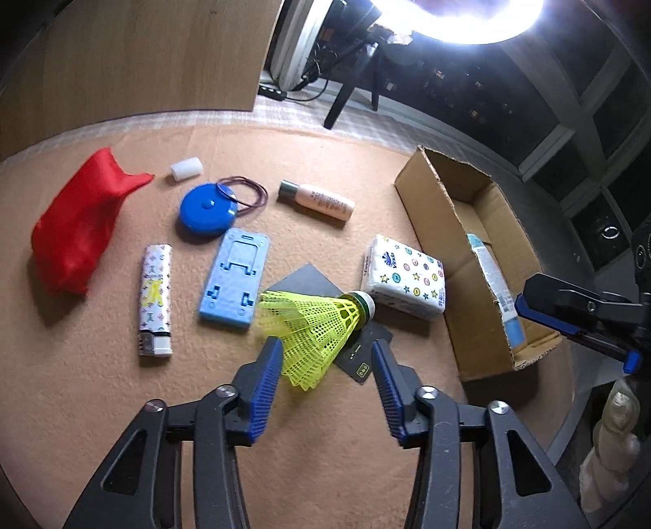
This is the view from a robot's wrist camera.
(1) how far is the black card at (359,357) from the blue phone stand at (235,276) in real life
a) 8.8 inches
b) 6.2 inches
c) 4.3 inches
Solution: c) 4.3 inches
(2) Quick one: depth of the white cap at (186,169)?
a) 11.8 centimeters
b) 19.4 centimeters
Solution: b) 19.4 centimeters
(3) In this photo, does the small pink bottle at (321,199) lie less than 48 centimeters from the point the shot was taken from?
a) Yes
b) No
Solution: a) Yes
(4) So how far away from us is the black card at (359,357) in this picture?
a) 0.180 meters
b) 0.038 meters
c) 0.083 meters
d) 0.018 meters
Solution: a) 0.180 meters
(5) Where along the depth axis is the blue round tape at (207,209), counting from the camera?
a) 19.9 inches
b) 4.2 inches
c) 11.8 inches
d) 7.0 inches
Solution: d) 7.0 inches
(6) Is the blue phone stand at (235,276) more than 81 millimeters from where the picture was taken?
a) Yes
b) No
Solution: a) Yes
